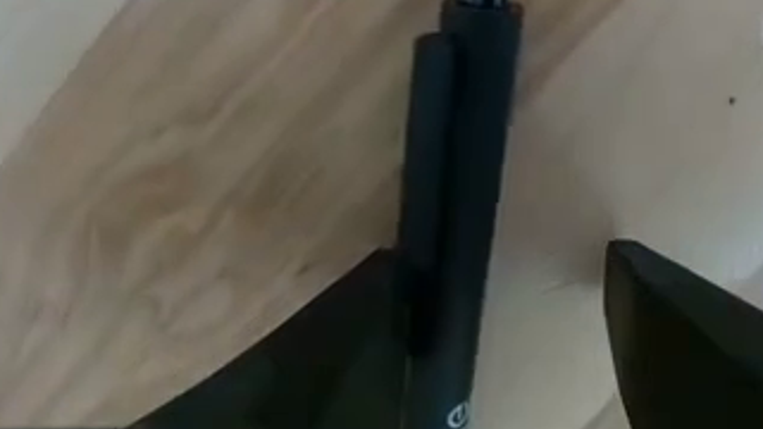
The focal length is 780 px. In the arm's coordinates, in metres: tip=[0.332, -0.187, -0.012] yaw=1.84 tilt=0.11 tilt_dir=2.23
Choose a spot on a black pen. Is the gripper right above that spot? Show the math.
Black pen: at (466, 86)
Where the gripper would land: (501, 278)
Offset right in the picture ~ -0.006 m
Offset up in the picture ~ 0.030 m
Picture right, in the arm's axes = (cos(yaw), sin(yaw)) = (cos(1.84), sin(1.84)) = (-0.266, 0.964)
Picture up, in the arm's axes = (-sin(yaw), cos(yaw)) = (-0.964, -0.266)
Move = offset right * picture right + offset up * picture up = -0.006 * (-0.266, 0.964) + 0.030 * (-0.964, -0.266) = (-0.027, -0.014) m
New position = tip + move = (0.332, -0.187) + (-0.027, -0.014) = (0.305, -0.201) m
Distance to move = sqrt((-0.027)**2 + (-0.014)**2) = 0.030 m
Lined up (within 0.02 m)? 0.030 >= 0.02, so no
